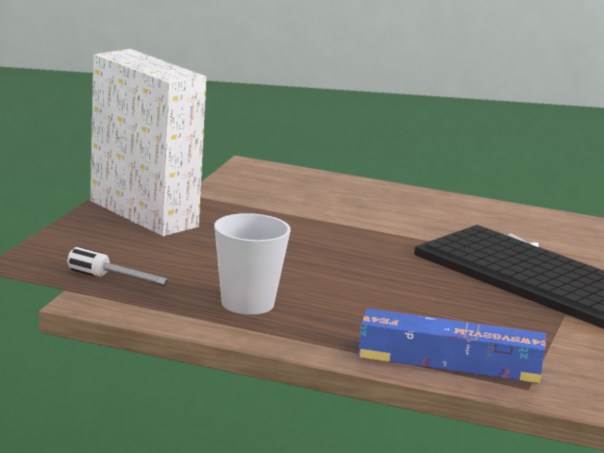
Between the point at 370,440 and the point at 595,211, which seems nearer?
the point at 370,440

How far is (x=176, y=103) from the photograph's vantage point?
187.0 cm

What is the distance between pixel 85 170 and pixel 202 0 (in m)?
1.09

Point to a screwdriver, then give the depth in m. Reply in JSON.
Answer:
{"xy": [102, 265], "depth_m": 1.775}

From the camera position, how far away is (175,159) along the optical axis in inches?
74.70

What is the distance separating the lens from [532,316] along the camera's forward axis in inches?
69.60

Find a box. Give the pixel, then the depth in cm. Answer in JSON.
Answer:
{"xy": [452, 345], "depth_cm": 160.6}

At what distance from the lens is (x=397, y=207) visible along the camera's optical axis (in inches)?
82.33

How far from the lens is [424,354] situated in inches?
63.60

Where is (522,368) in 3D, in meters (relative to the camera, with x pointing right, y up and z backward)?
(0.233, -0.150, -1.601)

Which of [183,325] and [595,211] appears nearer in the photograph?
[183,325]

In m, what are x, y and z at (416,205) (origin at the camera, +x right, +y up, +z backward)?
(0.159, 0.030, -2.104)

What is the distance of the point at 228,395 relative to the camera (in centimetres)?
303.0

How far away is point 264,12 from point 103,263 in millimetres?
3445

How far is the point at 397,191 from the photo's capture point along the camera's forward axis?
2.15m

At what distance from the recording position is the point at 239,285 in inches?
66.94

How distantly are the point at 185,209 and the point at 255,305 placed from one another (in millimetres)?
268

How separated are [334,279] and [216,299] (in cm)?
16.1

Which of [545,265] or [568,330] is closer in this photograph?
[568,330]
